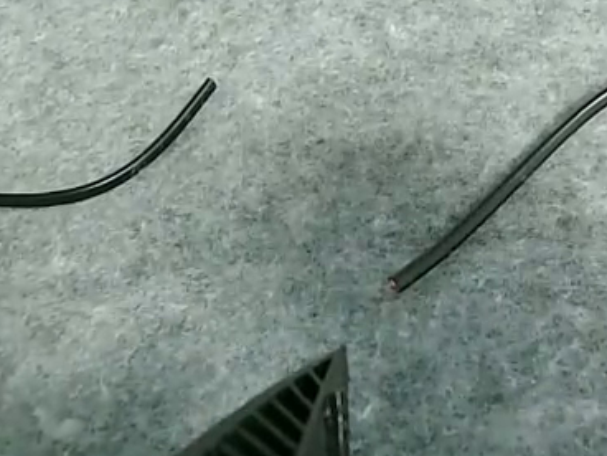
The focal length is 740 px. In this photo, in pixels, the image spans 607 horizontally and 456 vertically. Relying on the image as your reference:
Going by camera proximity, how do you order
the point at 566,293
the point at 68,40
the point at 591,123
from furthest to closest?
the point at 68,40
the point at 591,123
the point at 566,293

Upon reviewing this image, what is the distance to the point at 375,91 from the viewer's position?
246 mm

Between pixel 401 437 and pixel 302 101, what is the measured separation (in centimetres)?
11.6

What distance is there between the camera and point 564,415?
0.592ft

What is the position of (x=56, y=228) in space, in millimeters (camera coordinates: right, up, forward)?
(-74, -1, 238)

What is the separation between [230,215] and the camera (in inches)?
9.06

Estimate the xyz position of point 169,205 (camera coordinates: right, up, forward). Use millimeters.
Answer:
(-41, 7, 236)

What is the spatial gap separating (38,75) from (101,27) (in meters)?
0.03

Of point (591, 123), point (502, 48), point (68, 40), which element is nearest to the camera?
point (591, 123)

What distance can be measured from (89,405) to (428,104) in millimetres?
135

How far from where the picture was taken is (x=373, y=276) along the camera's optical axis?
21.1 centimetres

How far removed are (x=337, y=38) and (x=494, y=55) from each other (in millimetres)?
54

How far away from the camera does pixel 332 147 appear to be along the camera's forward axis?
0.24 meters

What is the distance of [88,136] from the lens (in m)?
0.26

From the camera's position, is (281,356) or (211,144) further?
(211,144)

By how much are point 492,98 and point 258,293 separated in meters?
0.10

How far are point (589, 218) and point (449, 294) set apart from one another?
4.8cm

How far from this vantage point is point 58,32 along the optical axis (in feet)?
0.93

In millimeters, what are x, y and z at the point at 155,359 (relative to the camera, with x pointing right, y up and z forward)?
(-40, -36, 208)

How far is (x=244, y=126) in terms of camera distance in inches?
9.73

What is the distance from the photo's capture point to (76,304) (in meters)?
0.22

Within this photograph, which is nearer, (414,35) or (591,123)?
(591,123)

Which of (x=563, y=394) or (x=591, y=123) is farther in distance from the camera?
(x=591, y=123)
